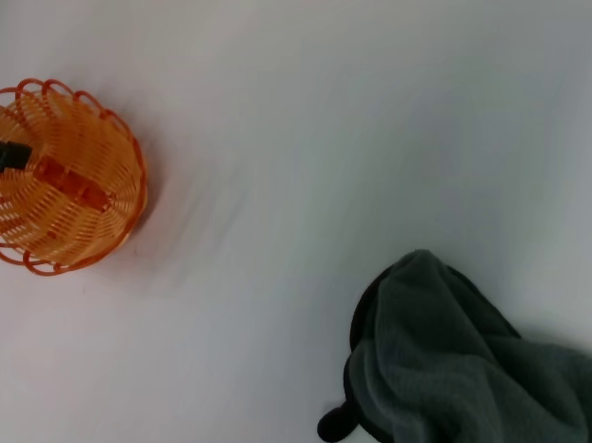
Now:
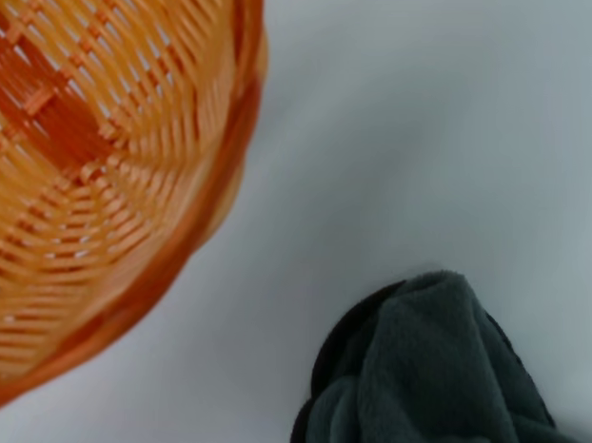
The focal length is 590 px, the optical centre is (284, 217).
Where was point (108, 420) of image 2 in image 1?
[217, 404]
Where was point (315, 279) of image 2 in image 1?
[328, 273]
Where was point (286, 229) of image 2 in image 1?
[298, 244]
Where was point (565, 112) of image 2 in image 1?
[477, 100]
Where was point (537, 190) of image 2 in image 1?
[471, 164]
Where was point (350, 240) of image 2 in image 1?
[345, 239]
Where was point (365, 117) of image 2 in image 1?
[331, 149]
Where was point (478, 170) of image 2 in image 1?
[422, 163]
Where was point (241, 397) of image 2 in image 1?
[300, 368]
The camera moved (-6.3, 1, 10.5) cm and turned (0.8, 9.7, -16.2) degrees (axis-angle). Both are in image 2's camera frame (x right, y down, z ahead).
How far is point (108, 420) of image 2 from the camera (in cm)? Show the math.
In image 1: (217, 404)
Lens distortion: small
Corrected for the turn = (217, 404) rotated by (-0.8, -9.7, 16.2) degrees = (60, 379)
Parallax in x = 60 - 108 = -48 px
Pixels from centre = 60 - 284 = -224 px
Depth = (focal length * move right - pixels from centre * move ahead) / parallax = (590 * (-6.3) - (-224) * 10.5) / (-48) = (-3717 - (-2352)) / (-48) = -1365 / (-48) = 28.4 cm
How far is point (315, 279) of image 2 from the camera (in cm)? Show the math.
In image 1: (328, 273)
Lens distortion: small
Corrected for the turn = (328, 273) rotated by (-0.8, -9.7, 16.2) degrees = (211, 277)
Parallax in x = 211 - 315 = -104 px
Pixels from centre = 211 - 284 = -73 px
Depth = (focal length * move right - pixels from centre * move ahead) / parallax = (590 * (-6.3) - (-73) * 10.5) / (-104) = (-3717 - (-766.5)) / (-104) = -2950.5 / (-104) = 28.4 cm
